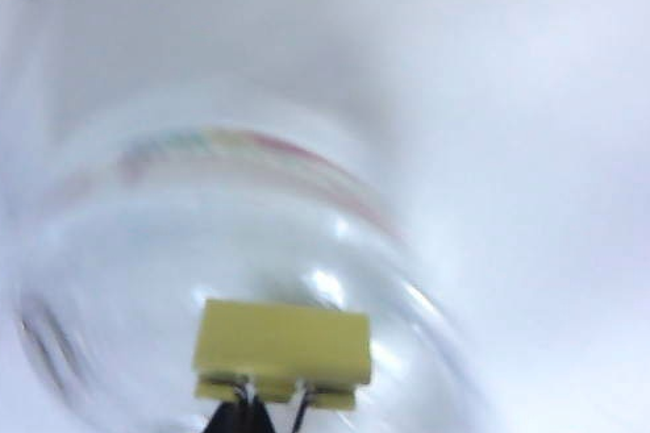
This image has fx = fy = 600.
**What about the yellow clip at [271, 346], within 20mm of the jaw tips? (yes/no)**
yes

